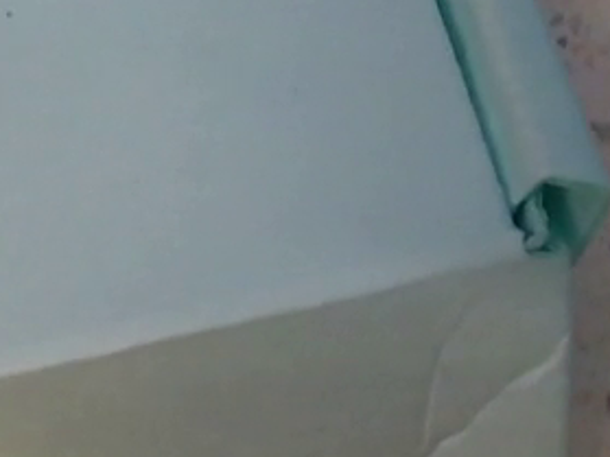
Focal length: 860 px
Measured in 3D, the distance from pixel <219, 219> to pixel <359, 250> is 1.3 cm.
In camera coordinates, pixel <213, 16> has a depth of 8.7 cm.
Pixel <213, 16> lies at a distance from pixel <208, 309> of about 3.0 cm.
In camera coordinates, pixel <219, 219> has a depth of 7.9 cm.
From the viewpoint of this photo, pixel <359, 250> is 7.7 cm away.
